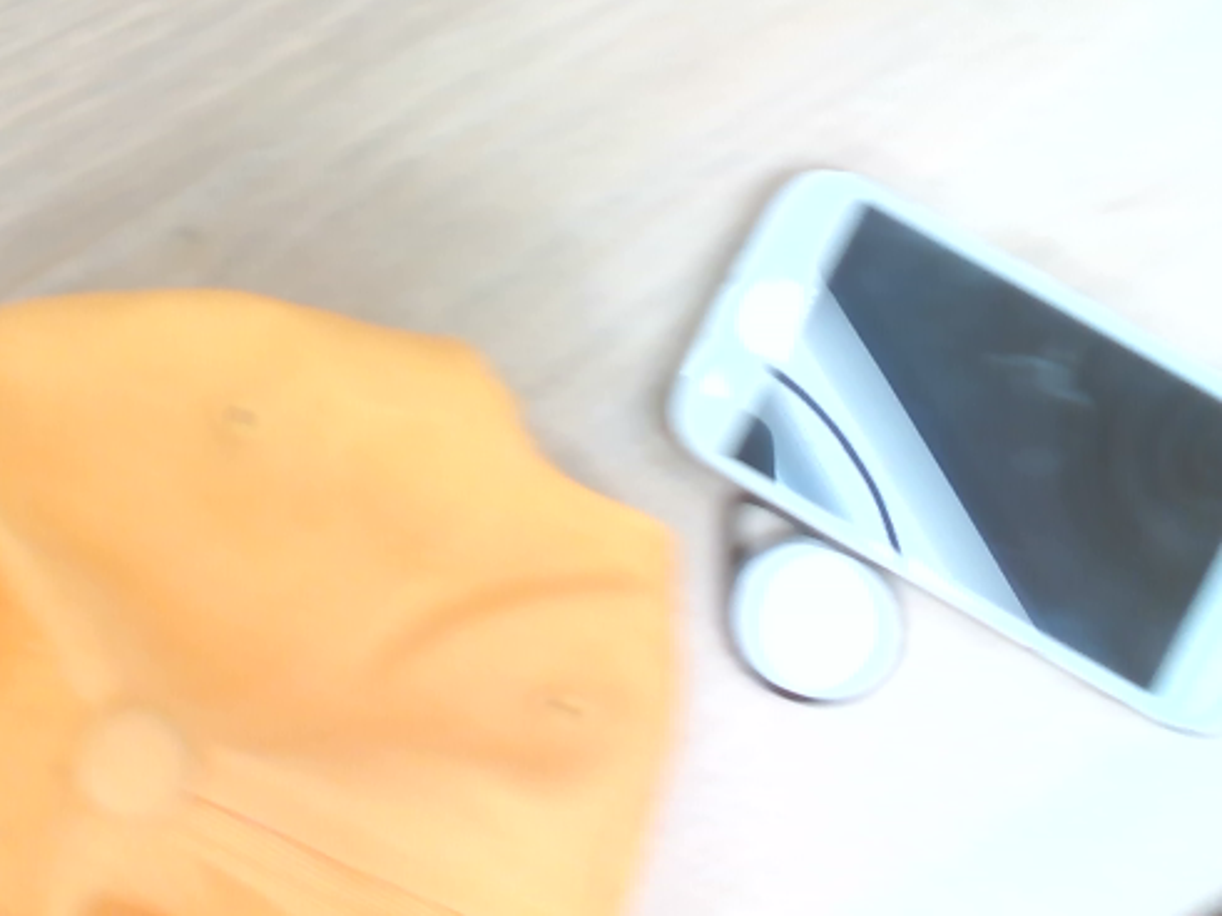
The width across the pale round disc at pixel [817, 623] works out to 37 millimeters.
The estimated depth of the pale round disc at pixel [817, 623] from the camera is 312 millimeters.
